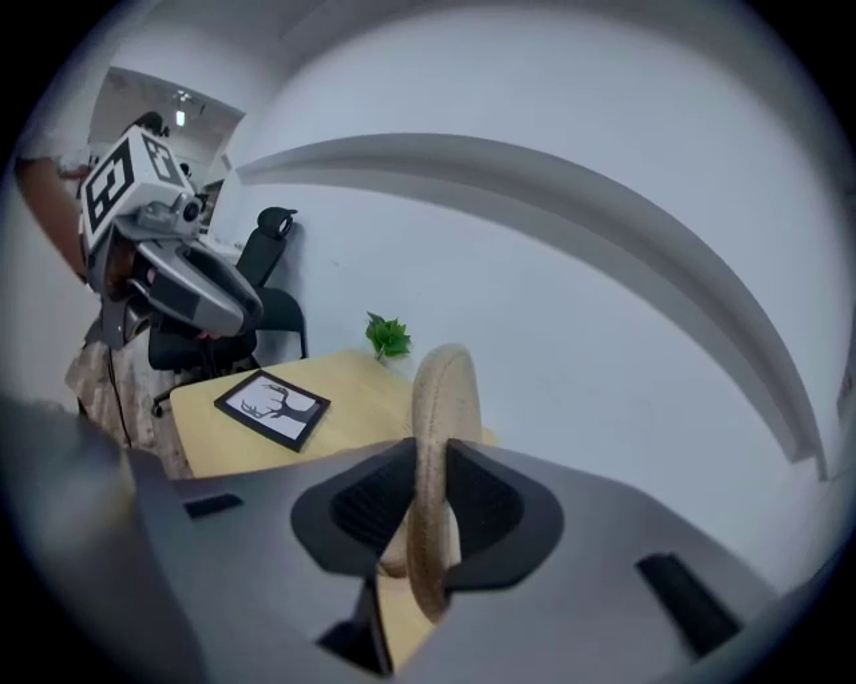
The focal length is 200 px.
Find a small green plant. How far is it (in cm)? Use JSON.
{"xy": [391, 341], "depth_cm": 68.4}
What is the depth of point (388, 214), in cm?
69.7
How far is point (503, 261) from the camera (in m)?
0.561
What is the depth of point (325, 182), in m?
0.832
